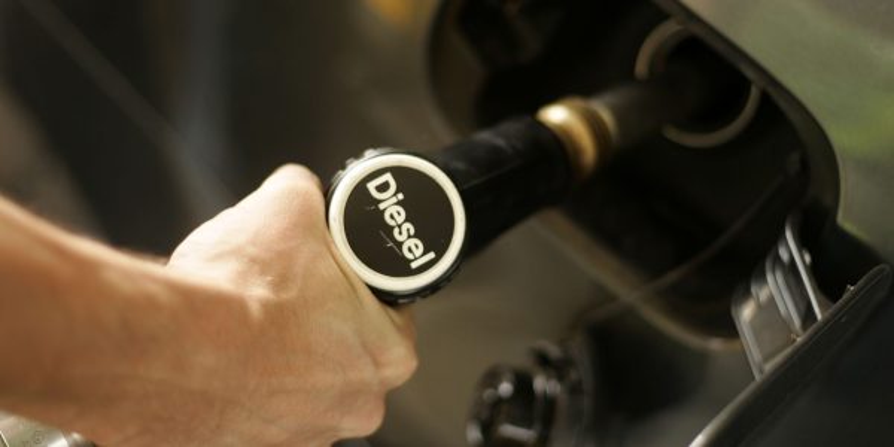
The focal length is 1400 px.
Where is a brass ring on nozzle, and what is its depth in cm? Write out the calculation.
Location: (578, 133)
Edges: (558, 102), (599, 164)
Size in pixels = √((599 - 558)² + (164 - 102)²) = 74 px
Real size ≈ 3.6 cm
Distance = focal length × real size / size in pixels = 1400 × 3.6 / 74 = 68.1 cm
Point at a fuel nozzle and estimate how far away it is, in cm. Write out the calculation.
Location: (482, 185)
Edges: (341, 251), (690, 87)
Size in pixels = √((690 - 341)² + (251 - 87)²) = 386 px
Real size ≈ 16.5 cm
Distance = focal length × real size / size in pixels = 1400 × 16.5 / 386 = 59.8 cm
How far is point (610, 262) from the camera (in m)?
0.78
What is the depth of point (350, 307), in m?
0.56
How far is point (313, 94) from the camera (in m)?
0.83
